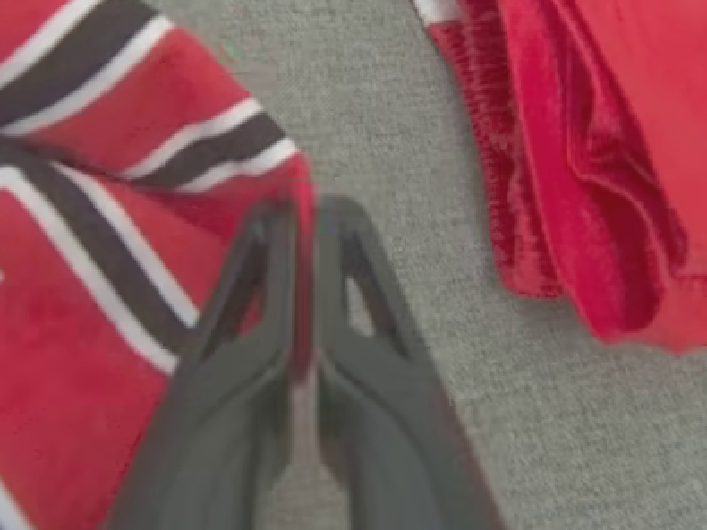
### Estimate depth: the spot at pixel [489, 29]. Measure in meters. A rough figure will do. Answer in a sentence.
From the lens, the spot at pixel [489, 29] is about 0.18 m away.

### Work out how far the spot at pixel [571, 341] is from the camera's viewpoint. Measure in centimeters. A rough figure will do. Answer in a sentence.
The distance between the lens and the spot at pixel [571, 341] is 18 cm.

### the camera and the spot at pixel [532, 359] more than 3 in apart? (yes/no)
yes

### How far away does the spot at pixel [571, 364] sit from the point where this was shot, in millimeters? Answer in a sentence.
Relative to the camera, the spot at pixel [571, 364] sits at a depth of 180 mm.

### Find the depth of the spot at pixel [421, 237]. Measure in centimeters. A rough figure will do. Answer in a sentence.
The camera is separated from the spot at pixel [421, 237] by 18 cm.

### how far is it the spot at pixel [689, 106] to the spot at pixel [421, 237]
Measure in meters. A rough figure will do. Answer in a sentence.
A straight line from the spot at pixel [689, 106] to the spot at pixel [421, 237] would be 0.06 m long.

